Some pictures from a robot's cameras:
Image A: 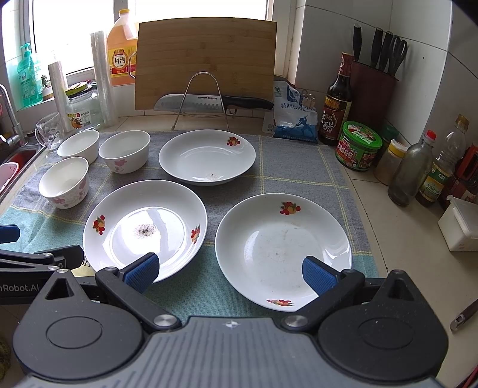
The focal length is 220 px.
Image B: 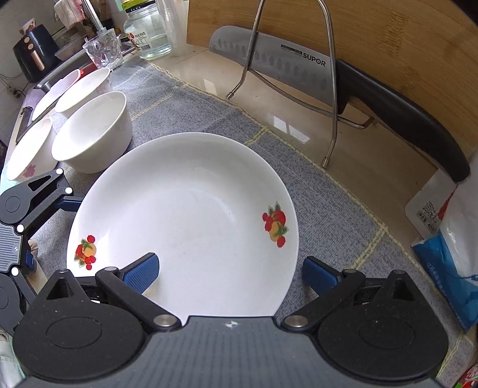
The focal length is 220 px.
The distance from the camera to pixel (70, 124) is 22 cm.
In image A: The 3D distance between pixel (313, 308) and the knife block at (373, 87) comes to 56 cm.
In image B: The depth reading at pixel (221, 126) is 23 cm.
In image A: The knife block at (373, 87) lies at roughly 40 cm from the camera.
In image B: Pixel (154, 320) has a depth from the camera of 5 cm.
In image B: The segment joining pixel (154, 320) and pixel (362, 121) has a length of 26 cm.
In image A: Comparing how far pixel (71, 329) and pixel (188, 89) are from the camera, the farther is pixel (188, 89).
